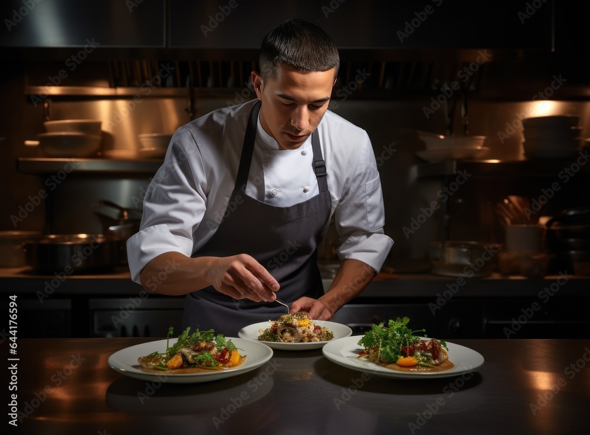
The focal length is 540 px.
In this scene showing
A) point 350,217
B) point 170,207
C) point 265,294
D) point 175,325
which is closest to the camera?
point 265,294

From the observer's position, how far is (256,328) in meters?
1.51

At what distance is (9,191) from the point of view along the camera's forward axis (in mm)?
3451

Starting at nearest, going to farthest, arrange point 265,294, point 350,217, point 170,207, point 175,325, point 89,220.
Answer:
point 265,294
point 170,207
point 350,217
point 175,325
point 89,220

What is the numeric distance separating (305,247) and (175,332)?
112 centimetres

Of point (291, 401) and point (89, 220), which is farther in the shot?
point (89, 220)

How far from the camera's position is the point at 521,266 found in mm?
2977

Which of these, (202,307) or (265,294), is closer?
(265,294)

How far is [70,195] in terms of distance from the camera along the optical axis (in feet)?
11.3

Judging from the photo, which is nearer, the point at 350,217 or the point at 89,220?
the point at 350,217

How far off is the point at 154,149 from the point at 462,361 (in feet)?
8.18

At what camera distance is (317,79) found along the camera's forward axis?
1.57 m

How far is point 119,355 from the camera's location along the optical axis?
3.87 feet

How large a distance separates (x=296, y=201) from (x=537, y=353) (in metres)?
0.95

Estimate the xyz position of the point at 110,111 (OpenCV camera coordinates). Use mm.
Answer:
(-1204, -693, 3500)

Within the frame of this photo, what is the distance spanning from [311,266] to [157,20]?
1.68m

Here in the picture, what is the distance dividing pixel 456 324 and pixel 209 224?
4.95 ft

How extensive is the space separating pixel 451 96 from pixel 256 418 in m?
2.96

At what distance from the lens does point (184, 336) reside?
3.87 feet

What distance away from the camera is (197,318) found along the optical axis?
1.85 m

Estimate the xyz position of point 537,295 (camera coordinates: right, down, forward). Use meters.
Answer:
(1.27, 0.40, 2.81)

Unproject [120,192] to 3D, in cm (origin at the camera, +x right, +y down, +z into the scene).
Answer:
(-113, -16, 347)

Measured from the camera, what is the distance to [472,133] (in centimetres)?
350
